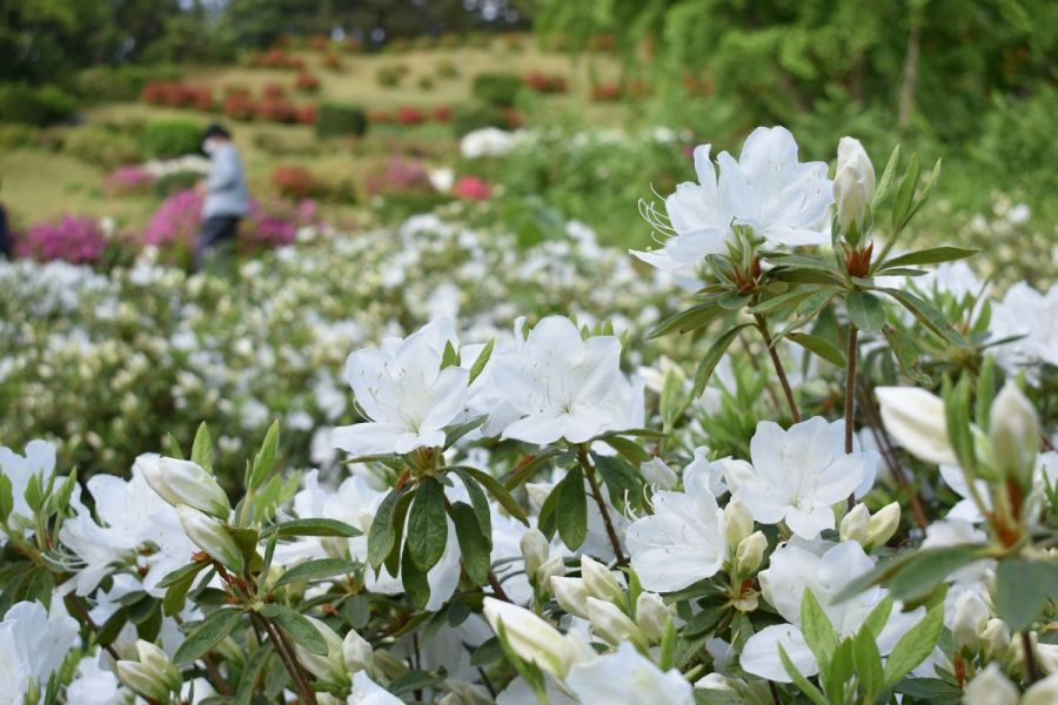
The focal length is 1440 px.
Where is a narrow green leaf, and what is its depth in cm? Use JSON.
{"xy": [427, 524], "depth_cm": 71.0}
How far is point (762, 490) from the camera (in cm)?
70.6
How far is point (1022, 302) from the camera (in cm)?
99.1
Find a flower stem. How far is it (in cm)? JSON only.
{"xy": [850, 393], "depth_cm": 75.1}
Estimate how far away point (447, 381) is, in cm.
71.1
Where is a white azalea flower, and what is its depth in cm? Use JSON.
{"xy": [824, 588], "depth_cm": 65.4}
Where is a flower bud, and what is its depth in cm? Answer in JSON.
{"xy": [1013, 435], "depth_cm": 53.1}
